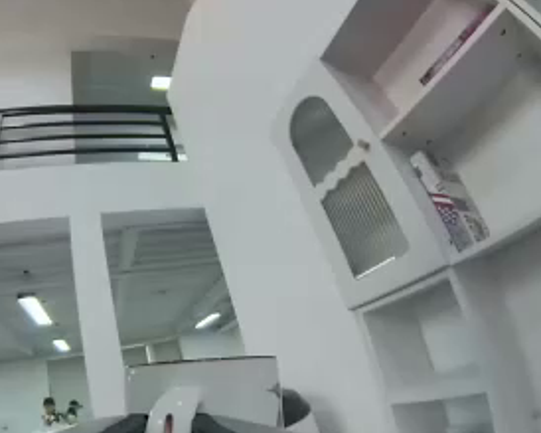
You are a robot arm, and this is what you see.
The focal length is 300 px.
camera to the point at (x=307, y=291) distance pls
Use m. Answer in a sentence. I'd say 1.38 metres.
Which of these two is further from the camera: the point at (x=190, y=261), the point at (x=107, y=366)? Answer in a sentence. The point at (x=190, y=261), it's more distant.
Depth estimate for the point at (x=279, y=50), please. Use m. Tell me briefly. Around 1.44 metres.
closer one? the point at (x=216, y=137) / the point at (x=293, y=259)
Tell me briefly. the point at (x=293, y=259)
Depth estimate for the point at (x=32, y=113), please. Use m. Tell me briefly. Around 2.23 metres.
